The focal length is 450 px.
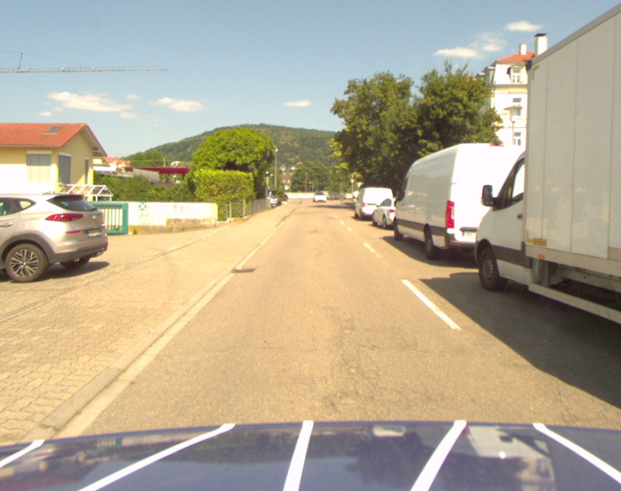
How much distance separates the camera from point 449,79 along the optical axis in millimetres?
23575

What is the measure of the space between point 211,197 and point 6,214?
17.8 m

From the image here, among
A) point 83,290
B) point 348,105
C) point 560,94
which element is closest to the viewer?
point 560,94

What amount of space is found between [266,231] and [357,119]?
24.9 metres

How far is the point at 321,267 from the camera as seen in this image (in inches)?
368

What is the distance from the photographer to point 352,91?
4316cm

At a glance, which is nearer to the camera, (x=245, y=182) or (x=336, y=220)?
(x=336, y=220)

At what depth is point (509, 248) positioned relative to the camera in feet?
21.4

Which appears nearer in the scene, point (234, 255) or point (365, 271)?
point (365, 271)

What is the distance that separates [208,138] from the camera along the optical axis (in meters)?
29.6

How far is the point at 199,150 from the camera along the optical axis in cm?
2942

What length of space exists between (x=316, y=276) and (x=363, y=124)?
33795 millimetres

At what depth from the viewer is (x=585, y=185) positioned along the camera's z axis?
14.4 feet

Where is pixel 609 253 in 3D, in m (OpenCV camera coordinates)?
(2.69, 0.06, 4.09)

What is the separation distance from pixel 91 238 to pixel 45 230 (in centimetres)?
94

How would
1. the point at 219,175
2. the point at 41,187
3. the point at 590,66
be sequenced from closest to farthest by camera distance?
the point at 590,66, the point at 219,175, the point at 41,187

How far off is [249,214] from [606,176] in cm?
2340

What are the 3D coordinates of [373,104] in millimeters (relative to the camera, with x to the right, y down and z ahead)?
(6038, -13697, 42227)

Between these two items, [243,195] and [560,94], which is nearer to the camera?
[560,94]

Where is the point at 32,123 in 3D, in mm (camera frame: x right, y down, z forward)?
(-22715, -9944, 35692)

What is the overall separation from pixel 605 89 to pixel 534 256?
2061mm

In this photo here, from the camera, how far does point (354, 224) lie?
2016cm

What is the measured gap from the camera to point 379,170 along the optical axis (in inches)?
1715
